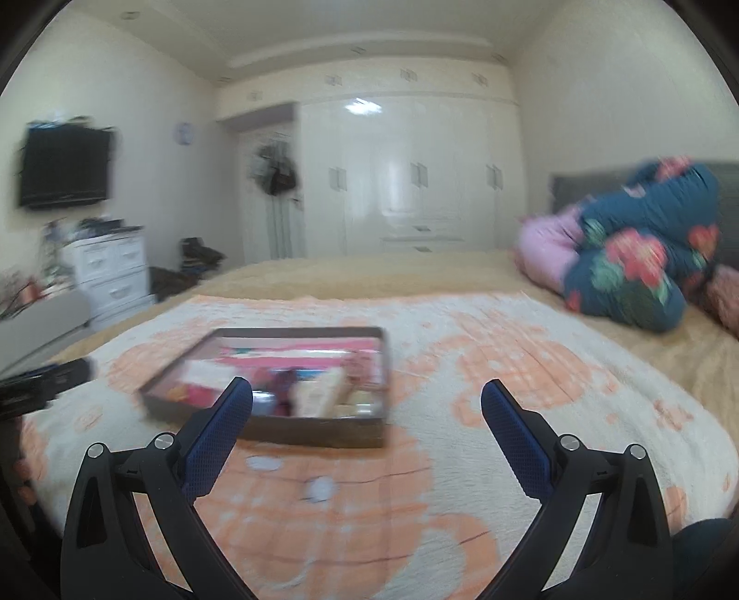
measured depth of the tray at (319, 434): 0.24 metres
point (346, 519) z distance from camera: 0.16 metres
point (309, 261) distance to camera: 1.63 metres
measured depth of point (420, 247): 2.72 metres
point (166, 144) depth: 1.73 metres
